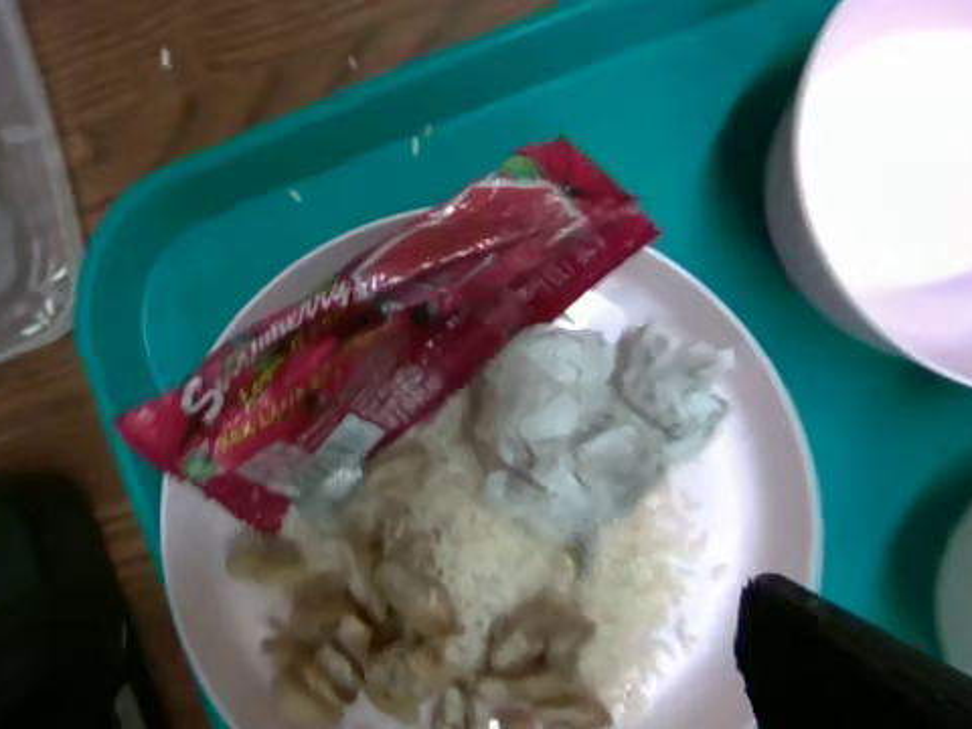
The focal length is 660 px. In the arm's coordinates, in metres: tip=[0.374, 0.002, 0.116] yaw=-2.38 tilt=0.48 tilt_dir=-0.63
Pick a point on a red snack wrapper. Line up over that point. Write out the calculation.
Red snack wrapper: at (387, 322)
Spot straight below the gripper: (457, 487)
Error right in the picture: about -0.016 m
Error up in the picture: about 0.046 m
Picture right, in the arm's axes = (cos(yaw), sin(yaw)) = (cos(-2.38), sin(-2.38)) = (-0.724, -0.690)
Picture up, in the arm's axes = (-sin(yaw), cos(yaw)) = (0.690, -0.724)
Move = error right * picture right + error up * picture up = -0.016 * (-0.724, -0.690) + 0.046 * (0.690, -0.724) = (0.043, -0.022) m
New position = tip + move = (0.374, 0.002) + (0.043, -0.022) = (0.417, -0.020) m
Distance to move = sqrt(0.043^2 + (-0.022)^2) = 0.048 m
Lined up already (within 0.02 m)? 0.048 >= 0.02, so no
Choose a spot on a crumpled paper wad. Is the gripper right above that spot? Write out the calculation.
Crumpled paper wad: at (604, 395)
Spot straight below the gripper: (457, 487)
Error right in the picture: about 0.039 m
Error up in the picture: about 0.028 m
Picture right, in the arm's axes = (cos(yaw), sin(yaw)) = (cos(-2.38), sin(-2.38)) = (-0.724, -0.690)
Picture up, in the arm's axes = (-sin(yaw), cos(yaw)) = (0.690, -0.724)
Move = error right * picture right + error up * picture up = 0.039 * (-0.724, -0.690) + 0.028 * (0.690, -0.724) = (-0.009, -0.047) m
New position = tip + move = (0.374, 0.002) + (-0.009, -0.047) = (0.365, -0.045) m
Distance to move = sqrt((-0.009)^2 + (-0.047)^2) = 0.048 m
Lined up (within 0.02 m)? 0.048 >= 0.02, so no
